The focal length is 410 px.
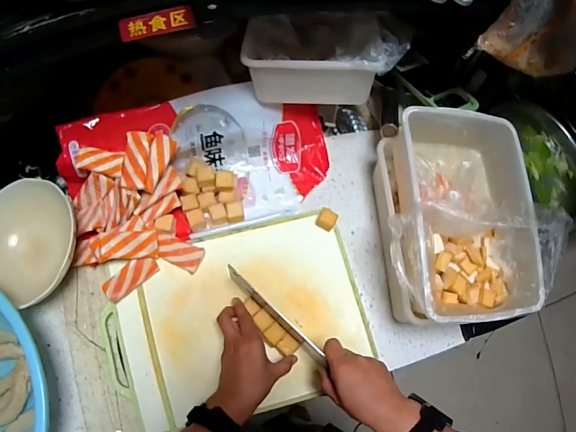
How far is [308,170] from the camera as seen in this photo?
66.4 cm

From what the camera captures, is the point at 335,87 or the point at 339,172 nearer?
the point at 335,87

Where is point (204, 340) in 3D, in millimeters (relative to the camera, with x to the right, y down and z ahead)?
(-116, 171, 535)

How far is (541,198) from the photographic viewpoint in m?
0.76

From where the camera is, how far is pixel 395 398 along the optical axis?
410 millimetres

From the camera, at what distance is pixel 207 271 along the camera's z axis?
57.2cm

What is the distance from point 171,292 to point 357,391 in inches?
11.49

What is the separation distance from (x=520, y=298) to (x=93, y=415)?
0.63 metres

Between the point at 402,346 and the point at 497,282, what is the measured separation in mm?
177

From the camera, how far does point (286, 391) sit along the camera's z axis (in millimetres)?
521

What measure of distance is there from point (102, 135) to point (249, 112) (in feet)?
0.74

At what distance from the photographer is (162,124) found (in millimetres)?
567

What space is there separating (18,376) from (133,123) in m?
0.40

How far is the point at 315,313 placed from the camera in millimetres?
569

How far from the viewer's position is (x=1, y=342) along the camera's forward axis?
0.48 m

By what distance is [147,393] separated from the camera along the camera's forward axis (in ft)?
1.64

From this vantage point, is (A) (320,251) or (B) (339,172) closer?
(A) (320,251)

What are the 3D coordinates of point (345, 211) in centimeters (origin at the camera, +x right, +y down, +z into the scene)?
(9.2, -0.8, 65.0)

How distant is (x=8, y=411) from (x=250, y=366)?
0.38 m

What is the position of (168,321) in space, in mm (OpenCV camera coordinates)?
(-166, 144, 532)
